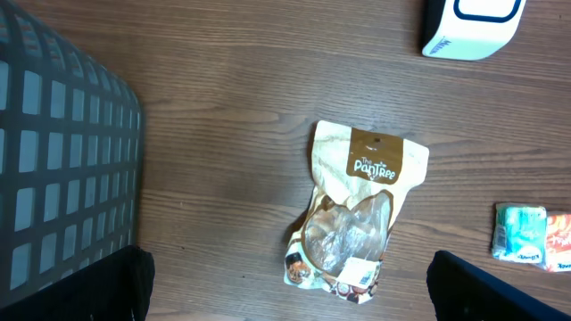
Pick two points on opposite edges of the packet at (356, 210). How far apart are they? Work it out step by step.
Real size ~ 21.3 cm
Edges: (336, 295), (375, 133)
Size in the image = sqrt((375 - 336)**2 + (295 - 133)**2) = 167 px
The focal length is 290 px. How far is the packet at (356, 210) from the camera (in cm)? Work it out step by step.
Depth = focal length * real size / size in the image = 290 * 21.3 / 167 = 37.0 cm
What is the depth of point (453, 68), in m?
0.395
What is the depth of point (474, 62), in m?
0.395
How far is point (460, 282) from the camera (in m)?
0.078
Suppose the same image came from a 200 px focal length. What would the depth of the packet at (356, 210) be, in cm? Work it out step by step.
Depth = focal length * real size / size in the image = 200 * 21.3 / 167 = 25.5 cm
